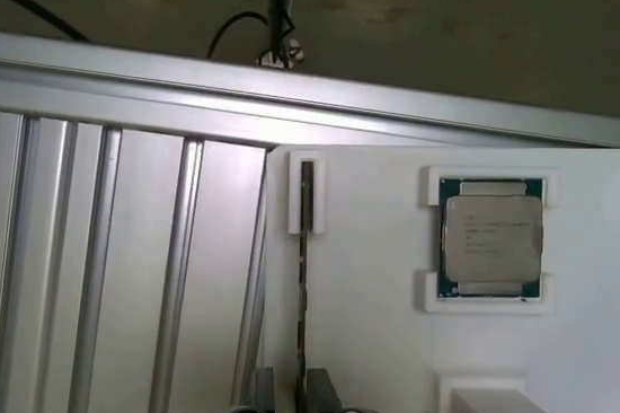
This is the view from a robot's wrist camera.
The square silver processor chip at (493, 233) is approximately 0.04 m in width.
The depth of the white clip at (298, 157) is 0.18 m.
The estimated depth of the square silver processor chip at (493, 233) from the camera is 0.19 m.
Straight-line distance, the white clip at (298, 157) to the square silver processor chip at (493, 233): 0.09 m.
